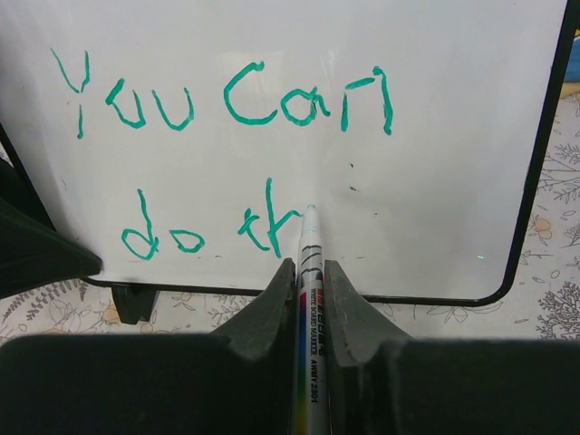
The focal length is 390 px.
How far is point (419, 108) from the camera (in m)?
0.19
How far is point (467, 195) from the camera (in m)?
0.21
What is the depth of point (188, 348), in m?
0.03
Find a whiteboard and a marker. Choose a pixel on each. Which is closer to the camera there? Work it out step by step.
Whiteboard: pixel (444, 163), depth: about 20.3 cm
Marker: pixel (311, 243), depth: about 16.4 cm
Depths: 16.4 < 20.3
Closer: marker
